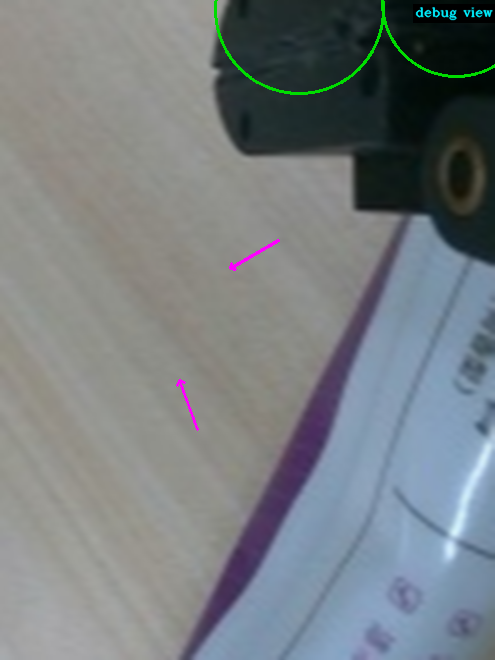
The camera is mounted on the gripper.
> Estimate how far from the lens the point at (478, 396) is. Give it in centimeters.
9.7 cm
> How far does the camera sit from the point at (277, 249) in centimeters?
13.9 cm
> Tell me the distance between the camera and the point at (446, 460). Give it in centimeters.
10.0 cm
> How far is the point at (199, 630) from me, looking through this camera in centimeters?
15.2 cm
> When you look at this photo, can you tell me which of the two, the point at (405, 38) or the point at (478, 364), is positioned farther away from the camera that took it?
The point at (478, 364)
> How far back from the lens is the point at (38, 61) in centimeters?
15.1 cm
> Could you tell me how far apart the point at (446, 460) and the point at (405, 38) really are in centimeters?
4.3 cm
